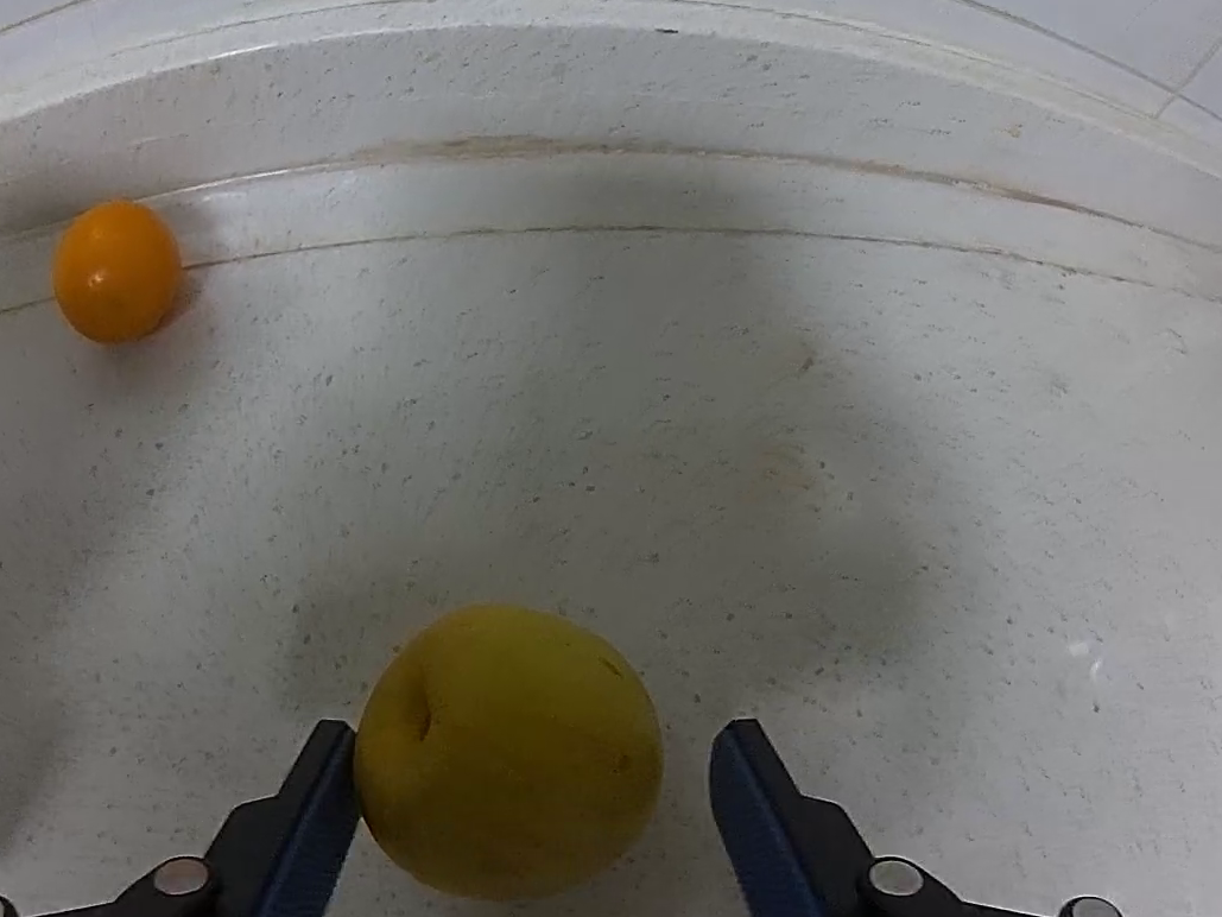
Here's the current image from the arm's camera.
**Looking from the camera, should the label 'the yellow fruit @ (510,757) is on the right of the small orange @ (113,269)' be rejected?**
no

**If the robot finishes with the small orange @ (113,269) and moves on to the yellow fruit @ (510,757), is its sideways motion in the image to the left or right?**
right

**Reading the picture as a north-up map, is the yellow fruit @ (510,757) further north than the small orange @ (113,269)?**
no

